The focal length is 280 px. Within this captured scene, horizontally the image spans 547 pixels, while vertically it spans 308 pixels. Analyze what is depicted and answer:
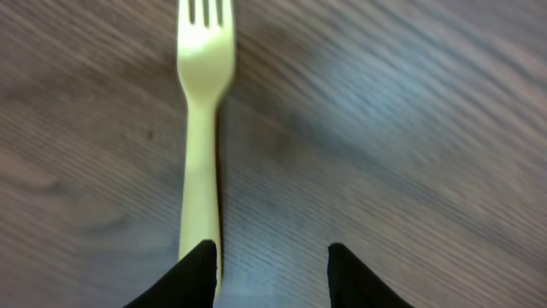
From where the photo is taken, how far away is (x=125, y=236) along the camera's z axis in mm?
146

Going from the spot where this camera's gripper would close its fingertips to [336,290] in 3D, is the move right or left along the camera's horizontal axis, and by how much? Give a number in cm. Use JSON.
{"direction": "right", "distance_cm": 2.0}

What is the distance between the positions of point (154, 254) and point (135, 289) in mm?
25

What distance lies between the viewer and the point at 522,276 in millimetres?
140

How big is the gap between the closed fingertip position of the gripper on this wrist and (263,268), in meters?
0.06

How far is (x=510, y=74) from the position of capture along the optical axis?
123 millimetres

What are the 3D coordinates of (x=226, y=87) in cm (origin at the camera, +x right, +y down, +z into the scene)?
(-2.3, -3.1, 12.9)

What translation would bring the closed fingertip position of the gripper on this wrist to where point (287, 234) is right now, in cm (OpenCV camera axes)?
(0.8, 0.7, 4.6)

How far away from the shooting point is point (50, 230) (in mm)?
147

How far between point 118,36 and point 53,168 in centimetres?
7.5

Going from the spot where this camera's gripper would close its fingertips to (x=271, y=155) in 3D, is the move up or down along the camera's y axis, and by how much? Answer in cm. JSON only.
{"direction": "up", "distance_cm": 3.3}

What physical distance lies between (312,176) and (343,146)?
2.1 centimetres

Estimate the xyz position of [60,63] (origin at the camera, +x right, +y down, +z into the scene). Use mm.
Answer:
(-102, -43, 131)

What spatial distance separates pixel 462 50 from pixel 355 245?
0.10 metres

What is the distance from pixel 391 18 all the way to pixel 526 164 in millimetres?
94

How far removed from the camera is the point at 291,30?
124 mm

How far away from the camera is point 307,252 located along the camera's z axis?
0.14 m

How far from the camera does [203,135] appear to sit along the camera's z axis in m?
0.13

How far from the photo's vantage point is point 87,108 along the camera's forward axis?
134mm

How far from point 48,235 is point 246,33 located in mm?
148

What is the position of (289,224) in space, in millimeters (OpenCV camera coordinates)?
(7, 35, 140)

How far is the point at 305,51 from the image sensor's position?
12.5 cm
